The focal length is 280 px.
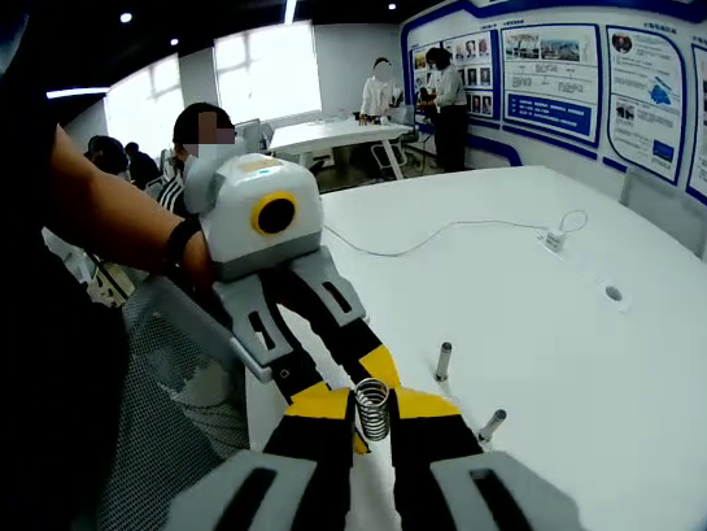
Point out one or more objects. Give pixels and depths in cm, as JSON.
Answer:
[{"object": "spring", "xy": [371, 407], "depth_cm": 11.0}]

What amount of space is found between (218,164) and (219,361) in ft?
0.940

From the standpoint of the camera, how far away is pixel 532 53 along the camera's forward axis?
5.006ft

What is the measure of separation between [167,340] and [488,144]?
3375 mm

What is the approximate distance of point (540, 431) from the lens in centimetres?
19.7

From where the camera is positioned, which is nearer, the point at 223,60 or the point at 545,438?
the point at 545,438

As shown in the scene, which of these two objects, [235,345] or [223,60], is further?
[223,60]

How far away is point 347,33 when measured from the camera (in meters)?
3.409

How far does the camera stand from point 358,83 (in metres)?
3.955

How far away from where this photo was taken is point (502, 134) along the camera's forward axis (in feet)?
7.860

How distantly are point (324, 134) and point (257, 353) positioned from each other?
93.95 inches

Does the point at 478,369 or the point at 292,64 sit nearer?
the point at 478,369

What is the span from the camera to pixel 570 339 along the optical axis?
0.280 meters

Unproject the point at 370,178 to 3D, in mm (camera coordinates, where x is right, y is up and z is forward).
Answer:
(169, 910, 2766)

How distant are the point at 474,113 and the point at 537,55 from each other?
1.260 metres

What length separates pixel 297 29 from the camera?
3.210 meters

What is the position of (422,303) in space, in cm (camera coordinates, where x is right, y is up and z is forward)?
(10.0, -5.6, 39.0)

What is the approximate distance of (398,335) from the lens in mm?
346
